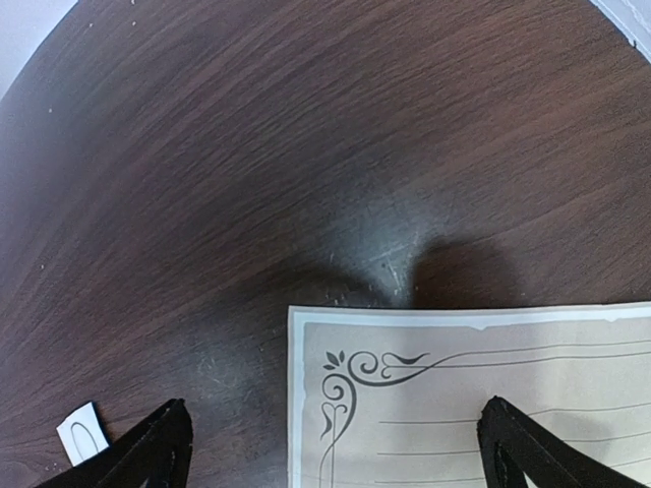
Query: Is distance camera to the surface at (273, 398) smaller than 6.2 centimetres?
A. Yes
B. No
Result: B. No
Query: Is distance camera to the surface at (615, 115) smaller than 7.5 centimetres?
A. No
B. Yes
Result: A. No
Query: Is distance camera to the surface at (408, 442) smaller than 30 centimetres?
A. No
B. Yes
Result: B. Yes
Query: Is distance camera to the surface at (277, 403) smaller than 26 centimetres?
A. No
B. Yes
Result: B. Yes
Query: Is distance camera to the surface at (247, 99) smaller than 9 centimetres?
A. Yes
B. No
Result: B. No
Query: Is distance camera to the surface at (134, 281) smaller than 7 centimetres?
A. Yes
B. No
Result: B. No
